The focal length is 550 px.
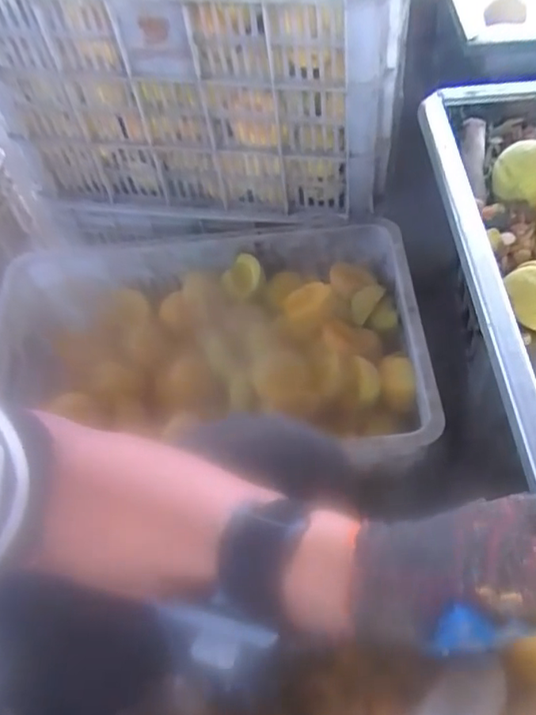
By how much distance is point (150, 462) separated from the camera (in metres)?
0.288

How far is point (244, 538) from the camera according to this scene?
0.255 meters

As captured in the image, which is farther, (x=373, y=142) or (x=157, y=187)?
(x=157, y=187)

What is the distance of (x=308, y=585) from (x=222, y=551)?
47 millimetres

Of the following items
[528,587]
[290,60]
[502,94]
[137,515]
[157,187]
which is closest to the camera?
[528,587]

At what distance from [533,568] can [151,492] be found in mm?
180

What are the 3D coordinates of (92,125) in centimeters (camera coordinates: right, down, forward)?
(-22.6, -29.4, 84.0)

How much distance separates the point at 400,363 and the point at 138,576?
1.566 ft

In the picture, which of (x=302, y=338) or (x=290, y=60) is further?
(x=302, y=338)

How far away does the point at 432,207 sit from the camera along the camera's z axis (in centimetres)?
103.6

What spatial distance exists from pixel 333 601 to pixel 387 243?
0.649 m

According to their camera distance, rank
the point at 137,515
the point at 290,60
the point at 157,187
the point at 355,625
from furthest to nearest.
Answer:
the point at 157,187 → the point at 290,60 → the point at 137,515 → the point at 355,625

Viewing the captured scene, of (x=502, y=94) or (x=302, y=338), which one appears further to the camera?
(x=302, y=338)

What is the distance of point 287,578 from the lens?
0.242 metres

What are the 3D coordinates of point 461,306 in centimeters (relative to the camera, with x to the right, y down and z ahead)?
(35.8, -8.4, 101.1)

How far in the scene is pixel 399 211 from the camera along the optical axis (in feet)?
3.499

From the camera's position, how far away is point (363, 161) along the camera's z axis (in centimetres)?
76.8

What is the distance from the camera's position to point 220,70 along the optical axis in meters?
0.745

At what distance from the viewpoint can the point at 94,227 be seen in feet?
3.246

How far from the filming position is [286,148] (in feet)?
2.542

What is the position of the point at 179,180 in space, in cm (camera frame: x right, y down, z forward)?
(-12.2, -24.5, 89.1)

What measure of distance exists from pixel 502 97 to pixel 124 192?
54.0cm

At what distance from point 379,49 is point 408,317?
29.4cm
